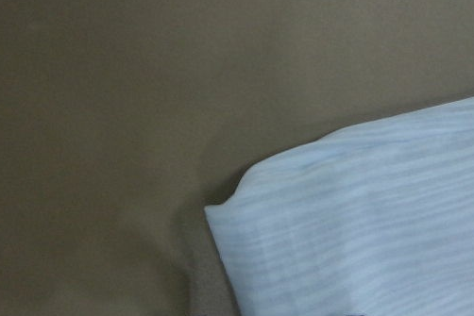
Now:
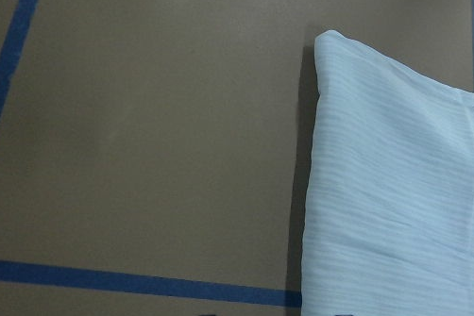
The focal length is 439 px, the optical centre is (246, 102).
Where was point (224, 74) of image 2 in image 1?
out of view
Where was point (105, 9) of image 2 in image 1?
out of view
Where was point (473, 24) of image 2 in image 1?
out of view
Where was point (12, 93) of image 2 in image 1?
out of view
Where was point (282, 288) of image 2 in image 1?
out of view
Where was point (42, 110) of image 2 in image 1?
out of view
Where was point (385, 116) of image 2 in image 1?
out of view
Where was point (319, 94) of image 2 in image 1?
out of view
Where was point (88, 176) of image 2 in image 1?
out of view
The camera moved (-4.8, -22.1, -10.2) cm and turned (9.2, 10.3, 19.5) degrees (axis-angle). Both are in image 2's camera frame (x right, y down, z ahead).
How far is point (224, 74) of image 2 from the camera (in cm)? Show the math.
Match in image 1: out of view, so can't triangulate
Depth ≈ 30.9 cm
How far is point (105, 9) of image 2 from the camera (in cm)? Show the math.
Match in image 1: out of view, so can't triangulate
Depth ≈ 28.1 cm
